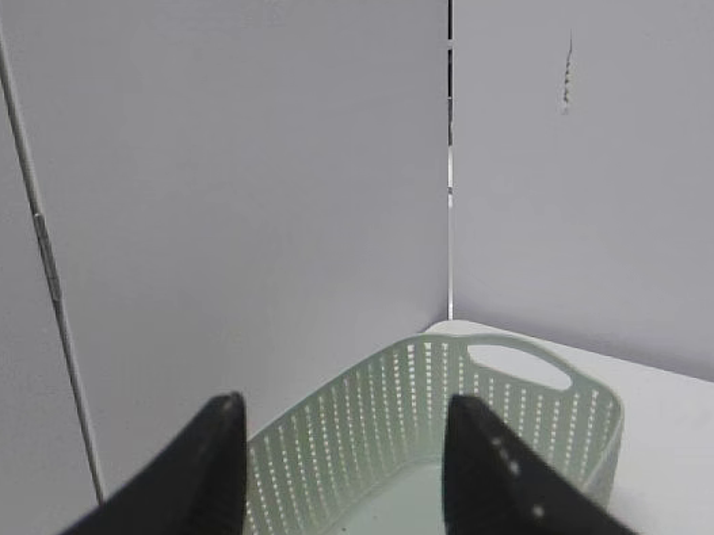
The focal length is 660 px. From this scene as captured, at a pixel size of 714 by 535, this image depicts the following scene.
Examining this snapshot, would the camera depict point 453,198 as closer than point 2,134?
No

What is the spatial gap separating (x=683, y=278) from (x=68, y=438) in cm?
54.5

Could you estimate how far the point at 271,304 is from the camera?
1.725 feet

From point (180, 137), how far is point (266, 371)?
205mm

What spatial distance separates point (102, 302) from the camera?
38.7 cm

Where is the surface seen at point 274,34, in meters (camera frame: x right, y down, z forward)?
(-0.060, -0.170, 0.483)

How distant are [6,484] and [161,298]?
0.445ft

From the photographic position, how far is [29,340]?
0.352 m

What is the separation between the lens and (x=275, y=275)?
0.525 m

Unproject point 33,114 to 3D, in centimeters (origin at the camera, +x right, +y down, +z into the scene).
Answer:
(-16.5, -7.8, 33.5)

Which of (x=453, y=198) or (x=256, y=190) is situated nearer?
(x=256, y=190)

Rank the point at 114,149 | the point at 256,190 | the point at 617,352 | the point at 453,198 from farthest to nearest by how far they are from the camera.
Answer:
the point at 453,198, the point at 617,352, the point at 256,190, the point at 114,149

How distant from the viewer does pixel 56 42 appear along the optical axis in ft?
1.118

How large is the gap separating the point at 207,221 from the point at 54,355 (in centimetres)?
13.6

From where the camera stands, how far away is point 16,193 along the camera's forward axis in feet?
1.097

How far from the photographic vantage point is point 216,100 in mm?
442

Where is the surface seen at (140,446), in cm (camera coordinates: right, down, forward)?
(-14.0, 11.6, 42.8)

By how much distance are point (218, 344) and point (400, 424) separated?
0.507 ft

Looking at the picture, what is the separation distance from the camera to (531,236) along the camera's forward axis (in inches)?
29.12

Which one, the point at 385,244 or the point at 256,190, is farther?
the point at 385,244

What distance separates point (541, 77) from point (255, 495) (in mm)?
489

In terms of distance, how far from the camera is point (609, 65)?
63.1 cm

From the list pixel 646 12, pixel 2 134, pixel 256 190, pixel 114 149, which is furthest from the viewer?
pixel 646 12
